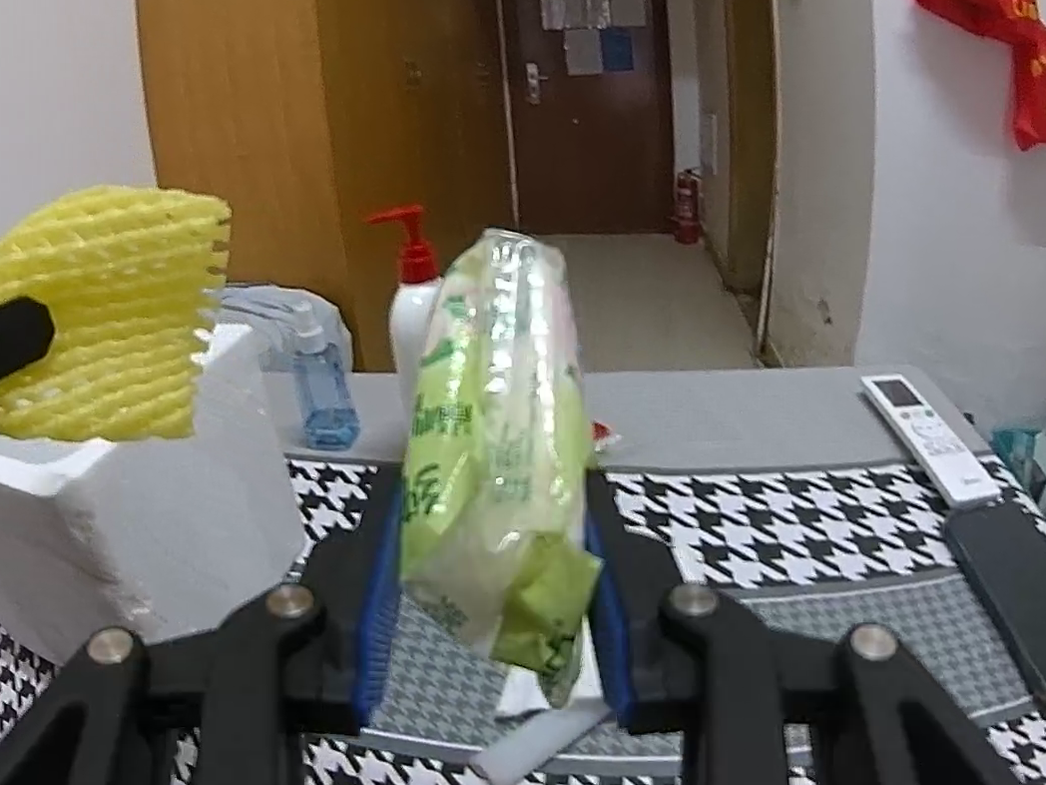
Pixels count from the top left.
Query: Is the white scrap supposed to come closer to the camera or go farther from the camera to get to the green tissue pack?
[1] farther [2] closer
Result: 2
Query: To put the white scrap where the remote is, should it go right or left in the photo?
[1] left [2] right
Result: 2
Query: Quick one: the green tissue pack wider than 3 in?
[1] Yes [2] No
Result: 2
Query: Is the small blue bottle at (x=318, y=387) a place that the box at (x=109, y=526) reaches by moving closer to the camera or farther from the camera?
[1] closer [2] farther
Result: 2
